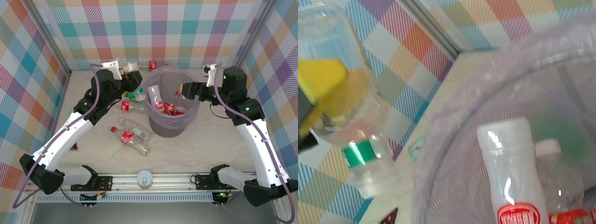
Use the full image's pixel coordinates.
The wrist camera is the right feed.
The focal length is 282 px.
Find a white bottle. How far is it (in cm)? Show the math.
Pixel: (516, 211)
Endpoints: (496, 219), (545, 208)
Span in the image = √((545 − 496)² + (219 − 208)²) = 50 px
True span ≈ 5.1 cm
Depth = focal length × true span / span in the image = 282 × 5.1 / 50 = 28.8 cm
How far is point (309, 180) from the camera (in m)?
0.729
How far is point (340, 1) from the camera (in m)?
0.724
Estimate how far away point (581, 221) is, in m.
0.298
